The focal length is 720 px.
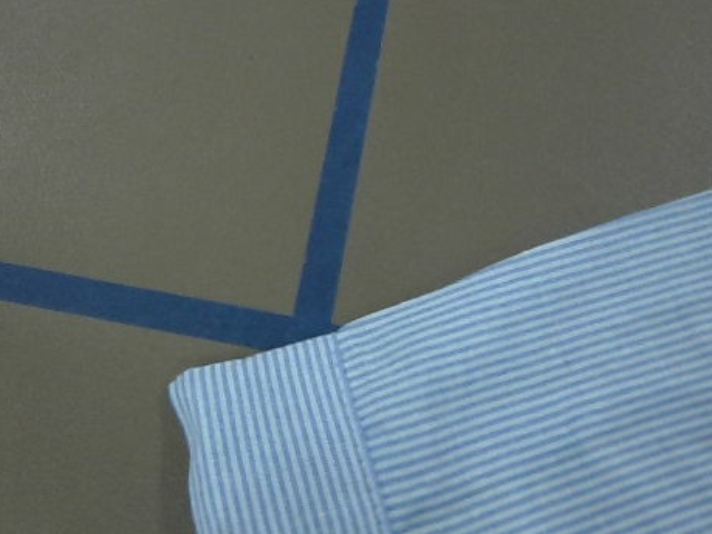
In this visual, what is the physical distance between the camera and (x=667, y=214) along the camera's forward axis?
0.640ft

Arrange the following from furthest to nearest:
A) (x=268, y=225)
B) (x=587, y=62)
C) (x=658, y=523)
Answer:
1. (x=587, y=62)
2. (x=268, y=225)
3. (x=658, y=523)

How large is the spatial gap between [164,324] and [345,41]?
0.097 metres

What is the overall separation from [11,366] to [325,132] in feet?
0.335

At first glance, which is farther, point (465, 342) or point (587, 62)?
point (587, 62)

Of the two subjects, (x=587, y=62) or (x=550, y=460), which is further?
(x=587, y=62)

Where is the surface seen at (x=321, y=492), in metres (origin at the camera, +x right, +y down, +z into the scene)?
(-0.008, 0.050, 0.162)

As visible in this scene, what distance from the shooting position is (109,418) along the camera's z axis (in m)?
0.171

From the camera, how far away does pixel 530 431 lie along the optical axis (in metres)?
0.172

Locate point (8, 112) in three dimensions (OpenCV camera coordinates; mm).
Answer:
(-98, -44, 195)

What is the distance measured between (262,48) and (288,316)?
80 mm

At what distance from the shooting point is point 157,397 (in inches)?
6.84

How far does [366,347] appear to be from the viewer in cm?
17.6

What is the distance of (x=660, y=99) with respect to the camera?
8.22 inches

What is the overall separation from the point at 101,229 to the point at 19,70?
57 millimetres

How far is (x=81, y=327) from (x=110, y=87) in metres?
0.070

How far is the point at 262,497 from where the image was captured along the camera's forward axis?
161 millimetres

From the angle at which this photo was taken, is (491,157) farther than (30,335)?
Yes

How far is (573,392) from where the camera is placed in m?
0.177

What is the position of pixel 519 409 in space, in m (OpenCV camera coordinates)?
(0.038, 0.033, 0.174)

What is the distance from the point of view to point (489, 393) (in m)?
0.174

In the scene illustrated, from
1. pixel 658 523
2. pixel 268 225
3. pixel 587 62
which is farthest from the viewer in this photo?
pixel 587 62

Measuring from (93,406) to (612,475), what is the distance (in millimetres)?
122
